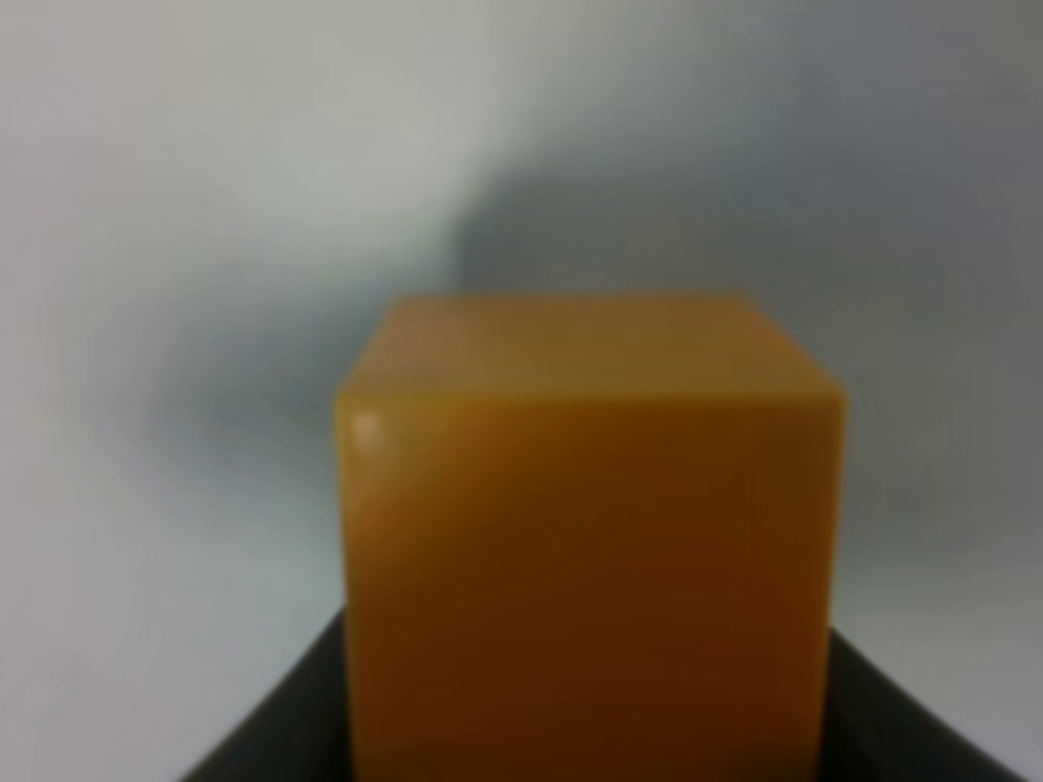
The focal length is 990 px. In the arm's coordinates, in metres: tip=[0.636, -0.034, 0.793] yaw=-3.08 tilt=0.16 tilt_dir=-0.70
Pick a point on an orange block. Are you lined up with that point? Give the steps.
Orange block: at (589, 484)
Spot straight below the gripper: (545, 639)
Offset right in the image ≈ 0.005 m
Offset up in the image ≈ 0.031 m
Image right, in the arm's axes = (cos(yaw), sin(yaw)) = (cos(-3.08), sin(-3.08)) = (-0.998, -0.062)
Image up, in the arm's axes = (-sin(yaw), cos(yaw)) = (0.062, -0.998)
Move = offset right * image right + offset up * image up = 0.005 * (-0.998, -0.062) + 0.031 * (0.062, -0.998) = (-0.003, -0.031) m
New position = tip + move = (0.636, -0.034) + (-0.003, -0.031) = (0.633, -0.065) m
Length of the move = sqrt((-0.003)^2 + (-0.031)^2) = 0.031 m
Lined up (within 0.02 m)? 0.031 >= 0.02, so no
